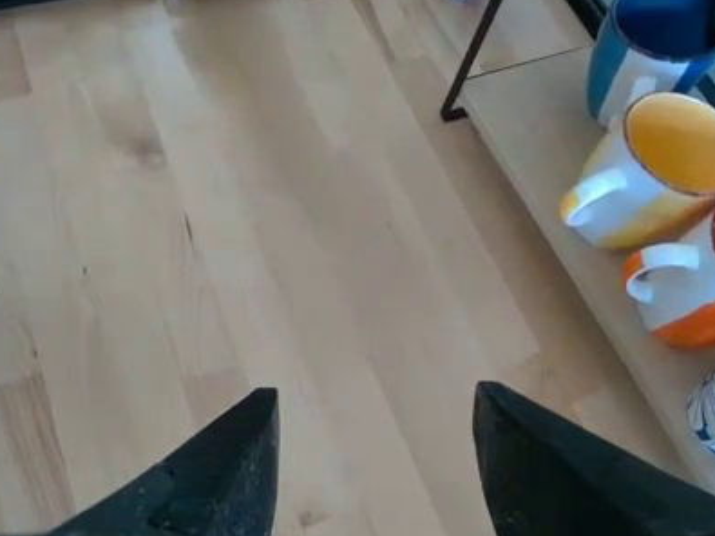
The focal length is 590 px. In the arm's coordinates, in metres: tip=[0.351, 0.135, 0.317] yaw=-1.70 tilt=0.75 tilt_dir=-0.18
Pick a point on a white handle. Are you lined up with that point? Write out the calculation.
White handle: pixel (670, 254)
Going straight down, the gripper lands at: (312, 520)
Gap right in the image ≈ 0.226 m
Gap up in the image ≈ 0.157 m
Image right, in the arm's axes = (cos(yaw), sin(yaw)) = (cos(-1.70), sin(-1.70)) = (-0.129, -0.992)
Image up, in the arm's axes = (-sin(yaw), cos(yaw)) = (0.992, -0.129)
Move = gap right · image right + gap up · image up = 0.226 · (-0.129, -0.992) + 0.157 · (0.992, -0.129) = (0.127, -0.244) m
Goal = tip + move = (0.351, 0.135) + (0.127, -0.244) = (0.478, -0.109) m
Distance to move = √(0.127² + (-0.244)²) = 0.275 m
Lined up (within 0.02 m)? 0.275 ≥ 0.02, so no
